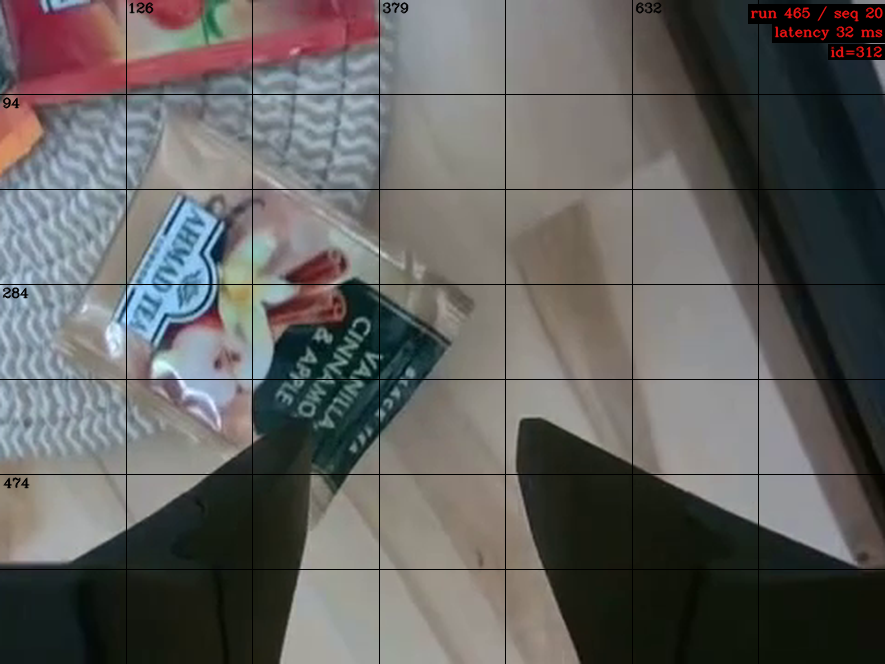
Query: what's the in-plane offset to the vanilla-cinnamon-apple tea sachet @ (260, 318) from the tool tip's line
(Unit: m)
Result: Left: 0.032 metres / up: 0.013 metres
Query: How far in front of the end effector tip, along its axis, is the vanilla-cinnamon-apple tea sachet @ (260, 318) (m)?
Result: About 0.029 metres
